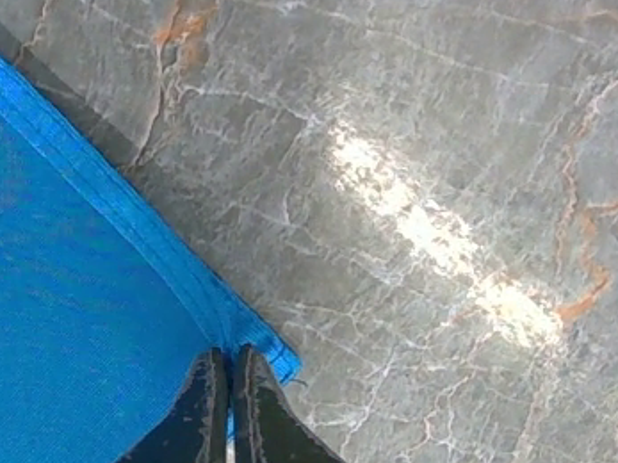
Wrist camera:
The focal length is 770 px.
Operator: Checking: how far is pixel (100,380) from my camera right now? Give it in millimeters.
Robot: 165mm
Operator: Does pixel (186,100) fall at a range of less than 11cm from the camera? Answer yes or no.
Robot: no
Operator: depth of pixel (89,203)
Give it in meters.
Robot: 0.156m
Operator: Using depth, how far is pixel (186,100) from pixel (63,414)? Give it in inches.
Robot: 2.9in
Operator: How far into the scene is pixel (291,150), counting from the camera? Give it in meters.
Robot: 0.159m
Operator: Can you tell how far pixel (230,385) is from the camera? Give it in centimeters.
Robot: 12.4cm
